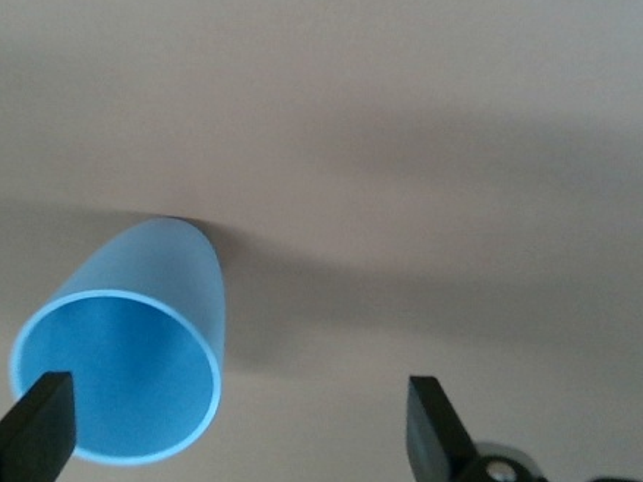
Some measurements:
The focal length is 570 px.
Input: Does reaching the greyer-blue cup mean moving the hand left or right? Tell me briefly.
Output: To reach the greyer-blue cup, the hand has to go left.
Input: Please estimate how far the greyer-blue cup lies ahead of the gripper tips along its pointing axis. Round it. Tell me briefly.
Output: Looking down the gripper's axis, the fingertips are behind the greyer-blue cup by 0.12m.
